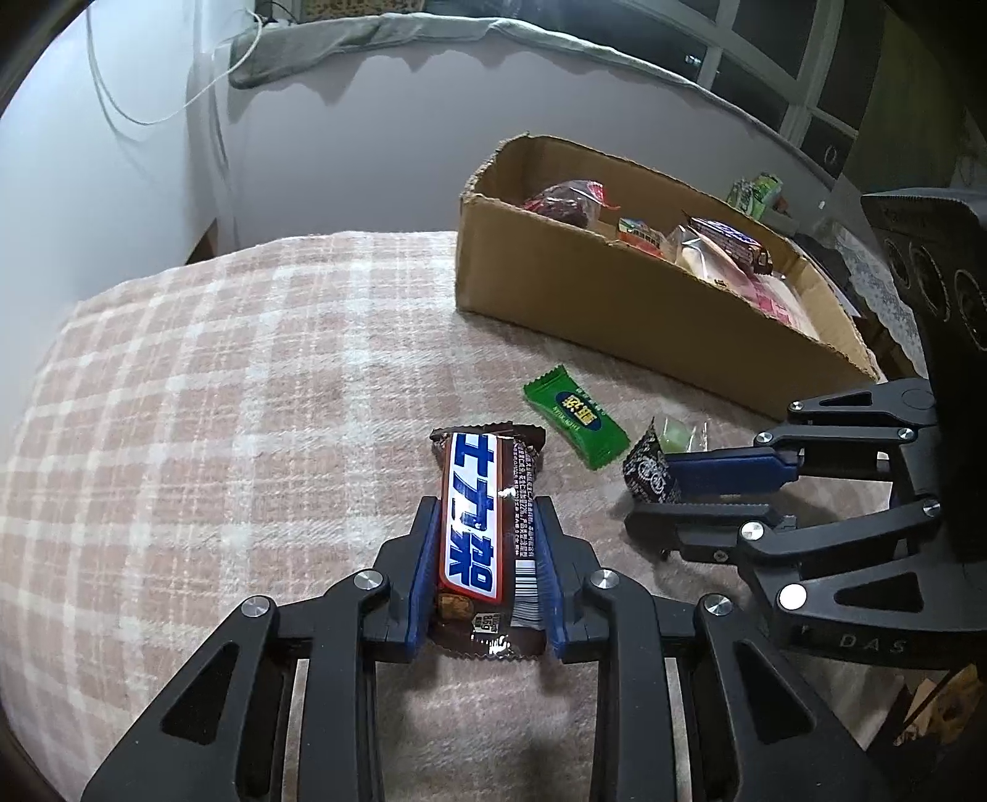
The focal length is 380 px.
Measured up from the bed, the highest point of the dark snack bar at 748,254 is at 0.064 meters.
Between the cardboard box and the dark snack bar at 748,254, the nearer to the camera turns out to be the cardboard box.
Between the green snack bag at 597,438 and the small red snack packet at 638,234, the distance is 0.178 meters.
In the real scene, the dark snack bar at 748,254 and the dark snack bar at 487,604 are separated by 0.250 meters, point to point.
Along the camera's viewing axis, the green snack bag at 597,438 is 0.151 meters out.
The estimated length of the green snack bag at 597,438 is 0.048 meters.
